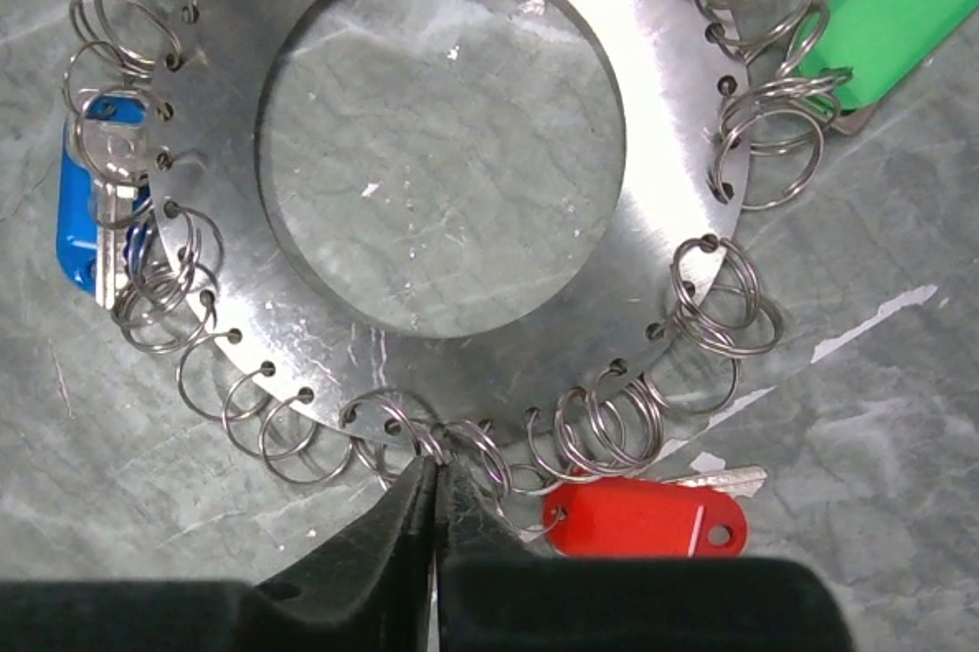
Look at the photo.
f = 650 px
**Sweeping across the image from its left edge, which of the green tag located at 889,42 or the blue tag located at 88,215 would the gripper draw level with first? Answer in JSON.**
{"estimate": "the blue tag"}

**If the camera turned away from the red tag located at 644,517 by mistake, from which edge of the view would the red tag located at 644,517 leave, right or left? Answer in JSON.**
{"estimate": "right"}

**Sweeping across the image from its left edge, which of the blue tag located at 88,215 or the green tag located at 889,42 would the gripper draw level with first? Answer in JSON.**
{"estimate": "the blue tag"}

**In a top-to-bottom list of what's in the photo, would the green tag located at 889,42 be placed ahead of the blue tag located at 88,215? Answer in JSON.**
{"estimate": "yes"}

